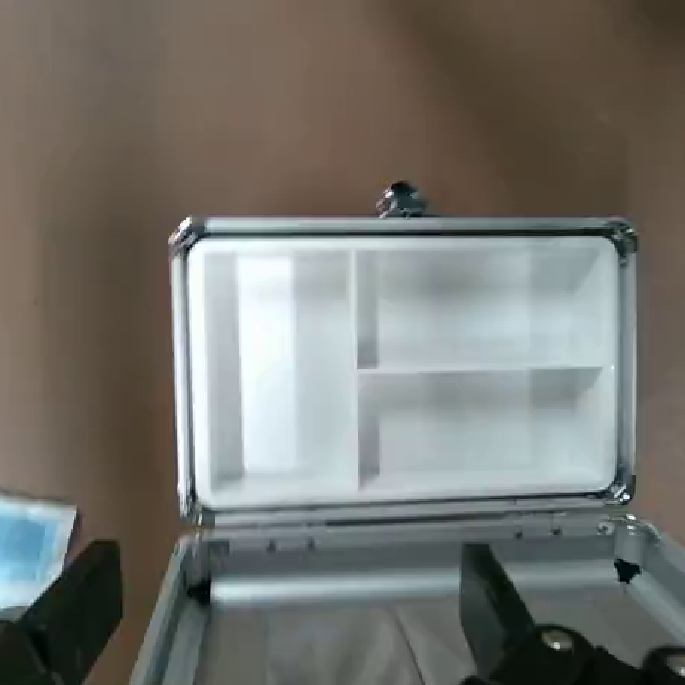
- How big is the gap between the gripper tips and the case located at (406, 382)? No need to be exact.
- 201mm
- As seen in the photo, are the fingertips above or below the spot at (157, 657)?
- above
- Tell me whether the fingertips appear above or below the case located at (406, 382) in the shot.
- below
